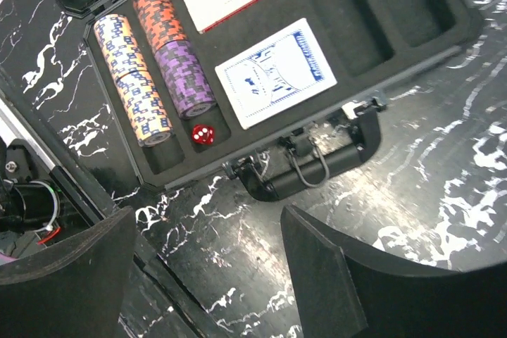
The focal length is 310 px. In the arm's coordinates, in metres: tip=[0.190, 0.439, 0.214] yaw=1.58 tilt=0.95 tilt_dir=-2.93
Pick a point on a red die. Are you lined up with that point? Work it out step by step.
Red die: at (203, 133)
Where the gripper would land if lowered vertically: (250, 196)
Offset right in the picture ≈ -0.042 m
Offset up in the picture ≈ 0.063 m
Picture right, in the arm's axes = (cos(yaw), sin(yaw)) = (cos(1.58), sin(1.58)) = (-0.009, 1.000)
Picture up, in the arm's axes = (-sin(yaw), cos(yaw)) = (-1.000, -0.009)
Move = offset right × picture right + offset up × picture up = -0.042 × (-0.009, 1.000) + 0.063 × (-1.000, -0.009) = (-0.063, -0.043) m
Goal = tip + move = (0.190, 0.439) + (-0.063, -0.043) = (0.127, 0.396) m
Length of the move = √((-0.063)² + (-0.043)²) = 0.076 m
Lined up (within 0.02 m)? 0.076 ≥ 0.02, so no
